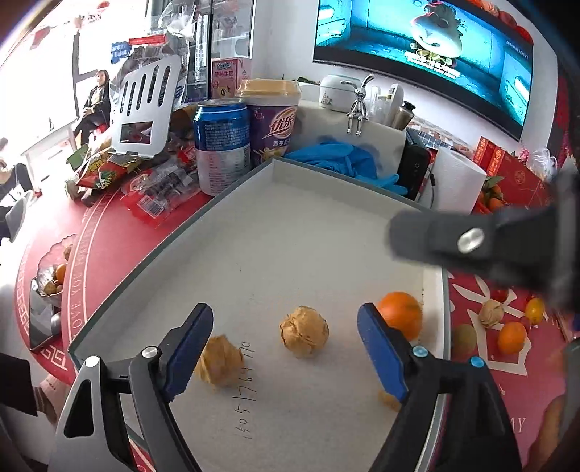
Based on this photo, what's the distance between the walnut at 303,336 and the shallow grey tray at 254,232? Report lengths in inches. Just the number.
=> 4.6
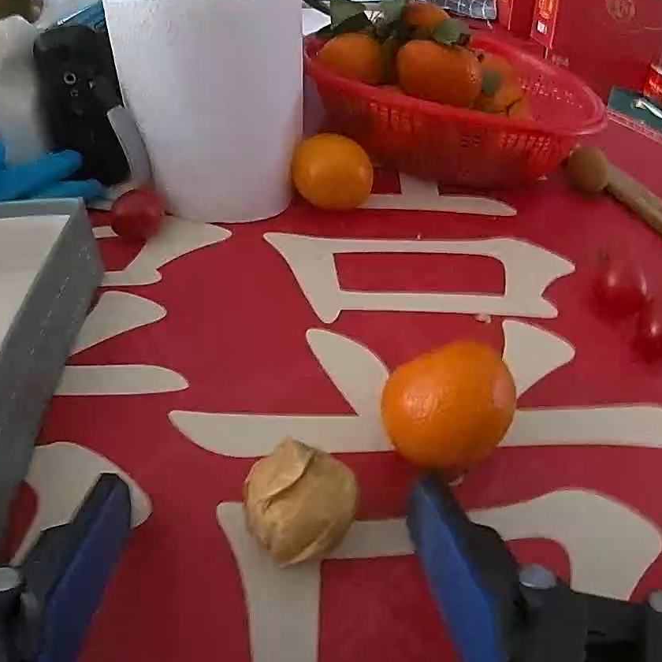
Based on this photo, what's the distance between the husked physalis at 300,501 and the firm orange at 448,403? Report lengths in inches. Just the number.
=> 1.6
